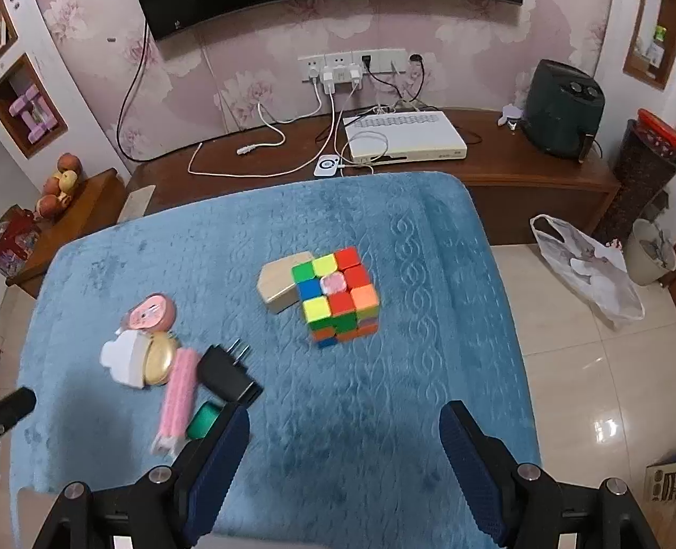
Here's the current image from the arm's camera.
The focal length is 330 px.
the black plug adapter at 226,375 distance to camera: 248 mm
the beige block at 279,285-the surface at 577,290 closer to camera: the beige block at 279,285
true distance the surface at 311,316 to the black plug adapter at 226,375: 90 mm
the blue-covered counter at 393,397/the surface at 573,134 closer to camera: the blue-covered counter at 393,397
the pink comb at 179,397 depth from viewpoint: 244 mm
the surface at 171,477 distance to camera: 65 mm
